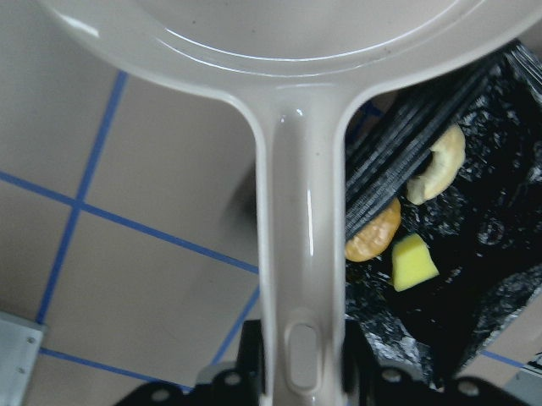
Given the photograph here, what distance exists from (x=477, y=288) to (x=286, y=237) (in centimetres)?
40.7

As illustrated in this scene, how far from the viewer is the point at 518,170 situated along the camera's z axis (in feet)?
1.376

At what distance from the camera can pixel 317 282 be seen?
135mm

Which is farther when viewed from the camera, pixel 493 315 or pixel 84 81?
pixel 493 315

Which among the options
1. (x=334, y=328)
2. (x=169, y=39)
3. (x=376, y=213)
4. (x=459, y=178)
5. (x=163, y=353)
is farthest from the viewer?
(x=163, y=353)

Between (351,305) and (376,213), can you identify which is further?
(351,305)

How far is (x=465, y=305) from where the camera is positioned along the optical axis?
46.3cm

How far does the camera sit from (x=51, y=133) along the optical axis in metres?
0.402

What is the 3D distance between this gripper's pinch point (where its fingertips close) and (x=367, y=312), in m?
0.289

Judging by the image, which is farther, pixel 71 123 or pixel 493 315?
pixel 493 315

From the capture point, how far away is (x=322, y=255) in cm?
13.3

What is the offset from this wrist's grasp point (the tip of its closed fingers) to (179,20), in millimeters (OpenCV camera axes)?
(-52, -137, 8)

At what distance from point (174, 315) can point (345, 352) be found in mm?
426

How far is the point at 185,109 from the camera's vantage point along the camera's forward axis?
404mm

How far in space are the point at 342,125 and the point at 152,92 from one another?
313 mm

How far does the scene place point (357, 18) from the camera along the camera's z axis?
16.7 centimetres

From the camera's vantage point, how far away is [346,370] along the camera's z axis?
5.43 inches

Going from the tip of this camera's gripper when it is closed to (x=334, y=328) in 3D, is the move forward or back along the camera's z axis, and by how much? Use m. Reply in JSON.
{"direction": "back", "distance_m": 0.025}

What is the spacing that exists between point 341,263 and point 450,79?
0.263 metres

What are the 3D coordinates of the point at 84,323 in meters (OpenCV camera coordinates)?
(-0.247, 0.157, 0.515)

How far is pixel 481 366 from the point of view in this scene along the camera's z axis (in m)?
0.619

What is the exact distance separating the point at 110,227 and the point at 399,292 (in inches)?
13.61

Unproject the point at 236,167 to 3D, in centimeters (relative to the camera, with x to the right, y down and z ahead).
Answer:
(-3.9, -4.1, 43.7)

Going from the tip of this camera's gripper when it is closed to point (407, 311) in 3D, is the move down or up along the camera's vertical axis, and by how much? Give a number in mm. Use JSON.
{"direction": "down", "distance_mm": 67}

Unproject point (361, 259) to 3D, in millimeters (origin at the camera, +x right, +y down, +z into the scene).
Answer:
(98, 60, 431)

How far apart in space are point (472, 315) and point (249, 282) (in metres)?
0.269

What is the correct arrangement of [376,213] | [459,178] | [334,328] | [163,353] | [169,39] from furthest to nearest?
[163,353], [459,178], [376,213], [169,39], [334,328]
